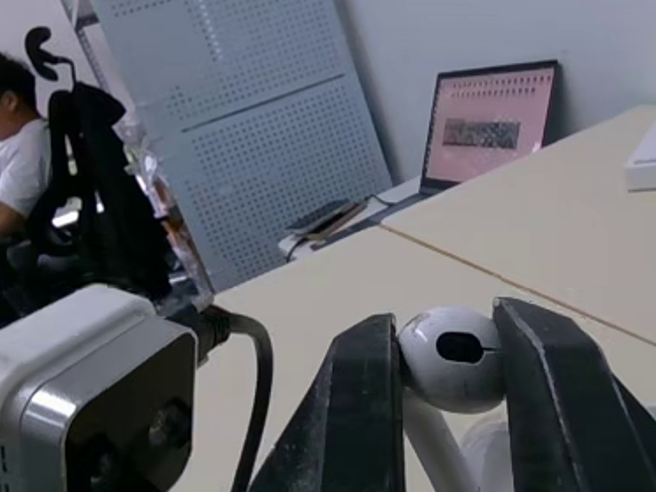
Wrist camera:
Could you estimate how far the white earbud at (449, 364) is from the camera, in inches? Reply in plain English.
From the lens, the white earbud at (449, 364) is about 3.6in away.
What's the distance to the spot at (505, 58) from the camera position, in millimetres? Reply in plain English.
The distance between the lens and the spot at (505, 58) is 1042mm.
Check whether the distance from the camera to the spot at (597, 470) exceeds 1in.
yes
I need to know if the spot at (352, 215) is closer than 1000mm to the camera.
no
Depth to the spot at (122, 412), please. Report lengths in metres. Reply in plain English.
The spot at (122, 412) lies at roughly 0.134m from the camera.
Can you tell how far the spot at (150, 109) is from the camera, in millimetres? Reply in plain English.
In camera coordinates, the spot at (150, 109) has a depth of 1385mm.
